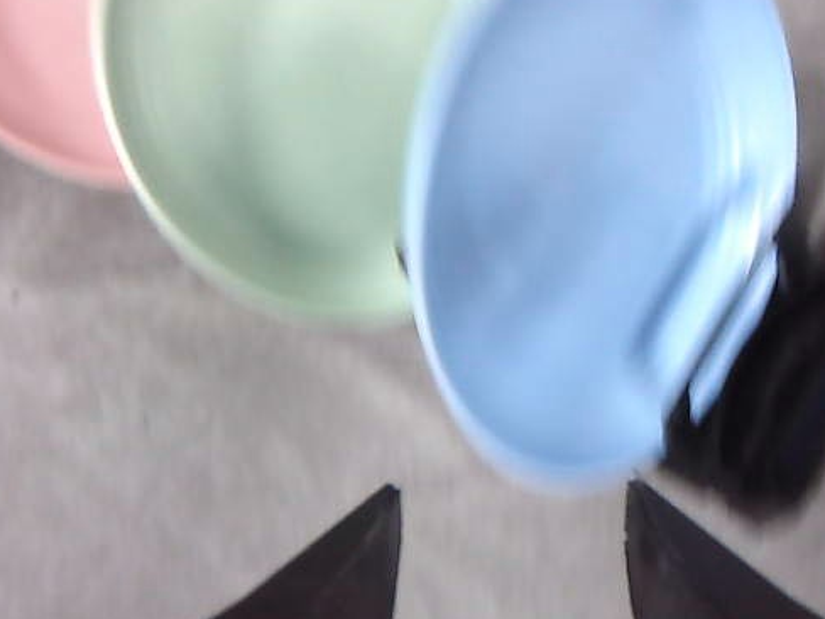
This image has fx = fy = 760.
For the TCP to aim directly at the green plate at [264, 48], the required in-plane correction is 10.0 centimeters to the left and 6.5 centimeters up.
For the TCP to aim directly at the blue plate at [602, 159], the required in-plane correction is 3.4 centimeters to the right and 2.7 centimeters up.
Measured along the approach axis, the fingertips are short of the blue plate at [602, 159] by 18.2 centimeters.
